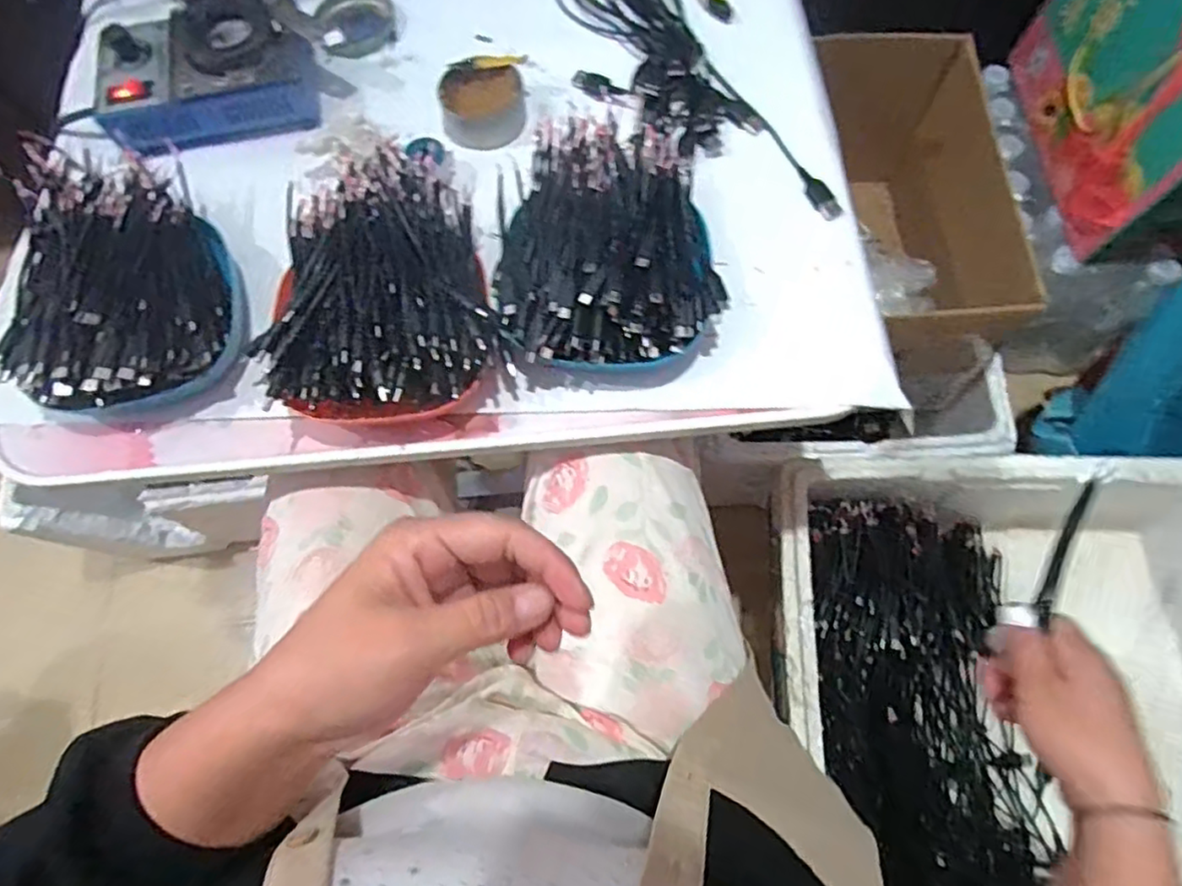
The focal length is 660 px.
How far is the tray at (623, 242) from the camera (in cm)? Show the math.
Endpoints: (609, 119), (609, 365)
Physical size: about 16.3 cm
Apparent size = 365 - 119 = 246 px
Distance = focal length * physical size / apparent size = 660 * 16.3 / 246 = 43.7 cm
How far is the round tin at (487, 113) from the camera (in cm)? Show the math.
Endpoints: (440, 107), (526, 108)
Physical size: about 6.6 cm
Apparent size = sqrt((526 - 440)^2 + (108 - 107)^2) = 86 px
Distance = focal length * physical size / apparent size = 660 * 6.6 / 86 = 50.7 cm
